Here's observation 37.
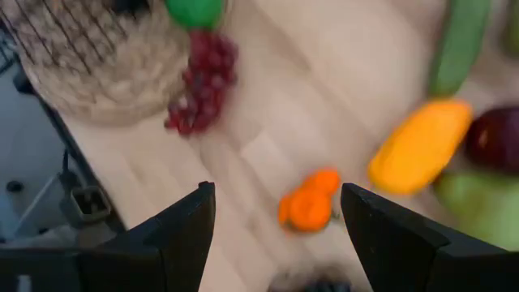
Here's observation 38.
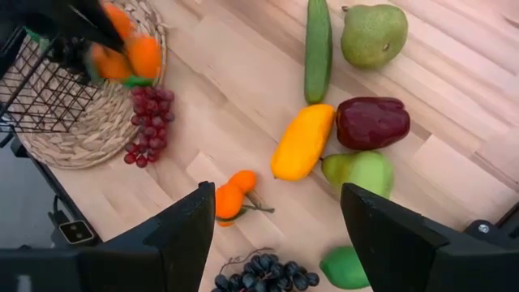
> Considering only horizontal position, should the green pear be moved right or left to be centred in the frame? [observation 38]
Left.
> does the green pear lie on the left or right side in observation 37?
Right.
